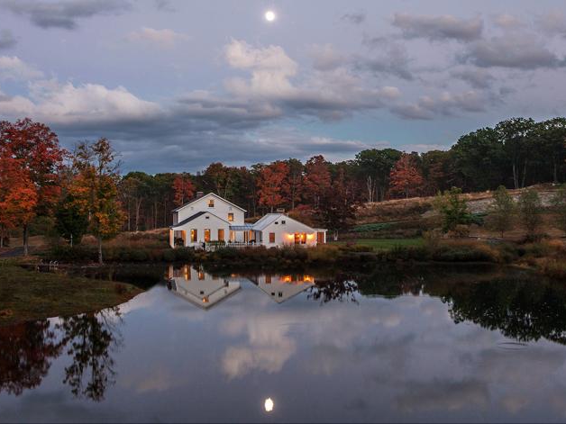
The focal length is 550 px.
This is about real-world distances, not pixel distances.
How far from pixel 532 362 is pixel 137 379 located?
12.3 meters

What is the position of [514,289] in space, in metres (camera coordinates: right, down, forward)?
(13.65, 4.58, 32.77)

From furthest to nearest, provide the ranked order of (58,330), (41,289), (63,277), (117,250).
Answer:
(117,250), (63,277), (41,289), (58,330)

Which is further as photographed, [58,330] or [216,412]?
[58,330]

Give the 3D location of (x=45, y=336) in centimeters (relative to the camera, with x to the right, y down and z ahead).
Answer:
(-881, 461, 2039)

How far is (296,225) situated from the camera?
58.7 metres

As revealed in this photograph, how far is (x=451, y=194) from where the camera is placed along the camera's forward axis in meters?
61.7

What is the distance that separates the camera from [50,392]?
47.9ft

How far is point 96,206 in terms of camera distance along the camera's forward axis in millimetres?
48391

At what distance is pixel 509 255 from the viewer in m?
47.7

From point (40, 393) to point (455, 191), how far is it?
5521 cm

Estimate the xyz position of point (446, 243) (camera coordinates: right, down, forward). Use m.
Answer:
(15.16, 2.93, 51.35)

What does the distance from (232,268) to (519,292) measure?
2297 cm

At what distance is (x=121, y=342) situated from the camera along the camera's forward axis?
65.4ft

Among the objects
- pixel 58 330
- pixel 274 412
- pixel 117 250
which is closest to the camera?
pixel 274 412

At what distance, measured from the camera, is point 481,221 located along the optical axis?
72.1 meters

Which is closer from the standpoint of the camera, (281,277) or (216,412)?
(216,412)

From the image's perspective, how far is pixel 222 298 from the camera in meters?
30.4

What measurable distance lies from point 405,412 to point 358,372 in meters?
3.34

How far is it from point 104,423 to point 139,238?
5682 cm

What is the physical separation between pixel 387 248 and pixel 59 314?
36072 mm

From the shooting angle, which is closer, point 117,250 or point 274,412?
point 274,412

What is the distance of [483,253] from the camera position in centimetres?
4813
